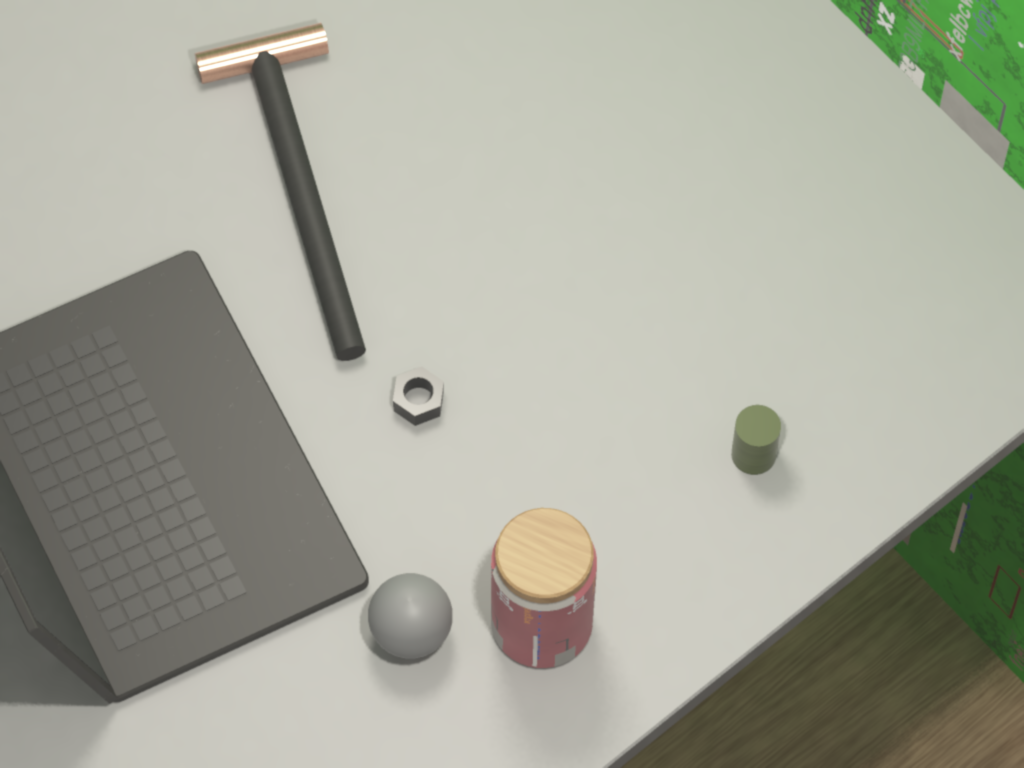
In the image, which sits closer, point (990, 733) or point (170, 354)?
point (170, 354)

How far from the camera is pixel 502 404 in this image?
3.166 meters

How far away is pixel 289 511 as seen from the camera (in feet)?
10.205

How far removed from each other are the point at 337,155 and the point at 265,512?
33.6cm

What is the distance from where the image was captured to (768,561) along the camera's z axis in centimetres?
310.8

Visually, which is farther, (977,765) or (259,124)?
(977,765)

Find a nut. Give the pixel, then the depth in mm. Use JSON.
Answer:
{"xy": [414, 382], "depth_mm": 3161}

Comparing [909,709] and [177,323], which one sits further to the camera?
[909,709]

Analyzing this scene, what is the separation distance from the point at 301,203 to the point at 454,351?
17.9 cm

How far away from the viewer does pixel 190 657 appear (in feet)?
10.027

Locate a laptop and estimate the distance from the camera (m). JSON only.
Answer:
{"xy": [155, 486], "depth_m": 3.118}

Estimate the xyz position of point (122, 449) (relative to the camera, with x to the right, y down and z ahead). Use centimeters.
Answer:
(-31.3, 5.3, 313.3)

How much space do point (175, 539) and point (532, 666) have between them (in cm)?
30.3

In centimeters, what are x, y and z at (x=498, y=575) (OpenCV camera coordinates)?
(-1.0, 14.6, 296.3)

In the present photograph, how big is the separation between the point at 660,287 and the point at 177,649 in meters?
0.505

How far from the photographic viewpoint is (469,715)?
3050mm

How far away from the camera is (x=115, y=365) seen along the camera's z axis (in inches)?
124.59

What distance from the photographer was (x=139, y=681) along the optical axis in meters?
3.047

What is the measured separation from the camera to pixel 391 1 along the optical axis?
3.329 metres
